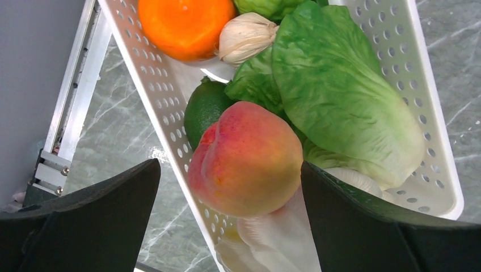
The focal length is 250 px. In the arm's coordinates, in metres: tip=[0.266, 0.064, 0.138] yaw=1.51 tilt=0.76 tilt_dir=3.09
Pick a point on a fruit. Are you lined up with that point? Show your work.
Fruit: pixel (244, 169)
Spot straight below the gripper: (229, 166)
Gap right in the image ≈ 0.009 m
Gap up in the image ≈ 0.002 m
Image right, in the arm's axes = (cos(yaw), sin(yaw)) = (cos(1.51), sin(1.51)) = (0.061, 0.998)
Image up, in the arm's axes = (-sin(yaw), cos(yaw)) = (-0.998, 0.061)
Move = gap right · image right + gap up · image up = 0.009 · (0.061, 0.998) + 0.002 · (-0.998, 0.061) = (-0.001, 0.009) m
New position = tip + move = (0.266, 0.064) + (-0.001, 0.009) = (0.265, 0.073) m
Distance to move = √((-0.001)² + 0.009²) = 0.009 m
Lined up (within 0.02 m)? 0.009 < 0.02, so yes
